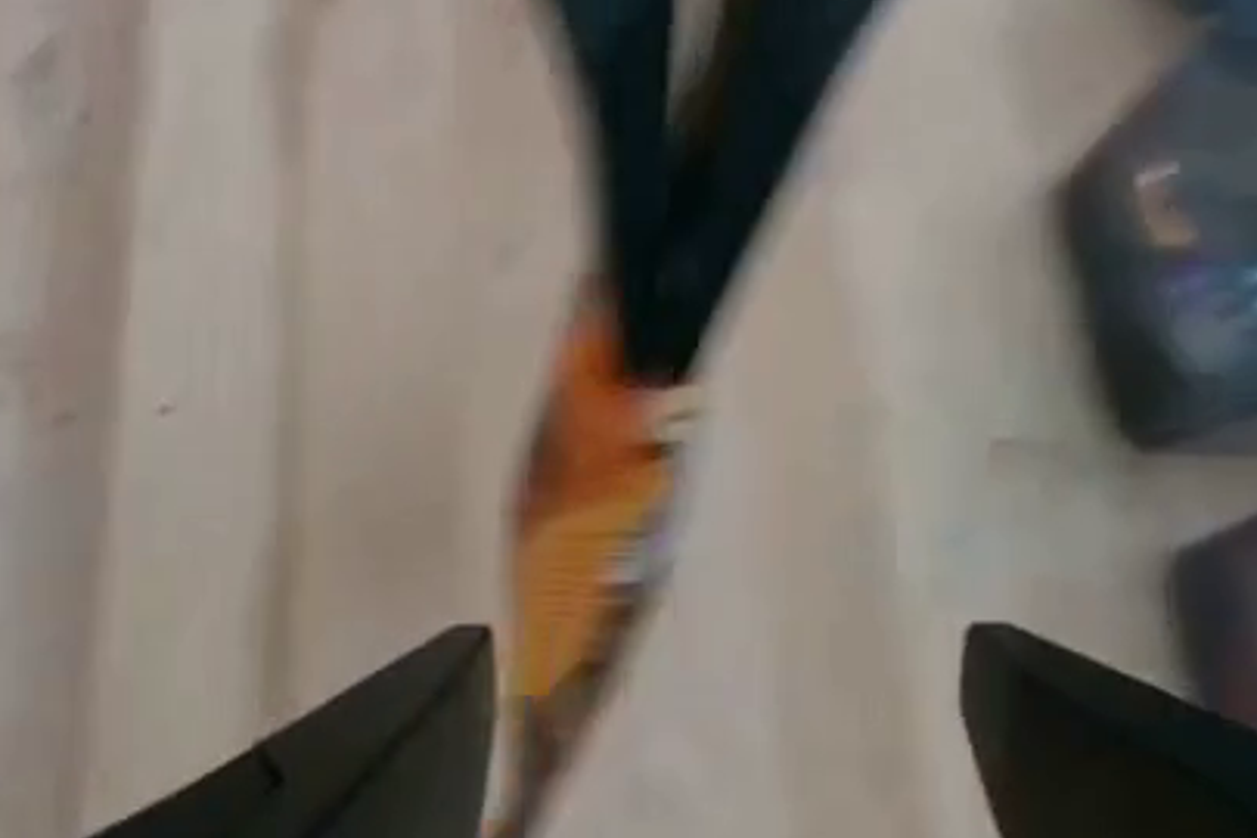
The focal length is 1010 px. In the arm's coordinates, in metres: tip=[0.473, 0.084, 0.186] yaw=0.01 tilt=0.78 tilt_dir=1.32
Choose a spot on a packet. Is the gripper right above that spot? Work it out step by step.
Packet: pixel (575, 560)
Where the gripper would land: (503, 799)
Offset right in the image ≈ -0.012 m, ignoring height (the point only appears right of the landing spot because of the viewpoint)
Offset up in the image ≈ 0.018 m
Image right, in the arm's axes = (cos(yaw), sin(yaw)) = (cos(0.01), sin(0.01)) = (1.000, 0.010)
Image up, in the arm's axes = (-sin(yaw), cos(yaw)) = (-0.010, 1.000)
Move = offset right * image right + offset up * image up = -0.012 * (1.000, 0.010) + 0.018 * (-0.010, 1.000) = (-0.012, 0.018) m
Goal = tip + move = (0.473, 0.084) + (-0.012, 0.018) = (0.461, 0.102) m
Distance to move = sqrt((-0.012)^2 + 0.018^2) = 0.022 m
Lined up (within 0.02 m)? 0.022 >= 0.02, so no
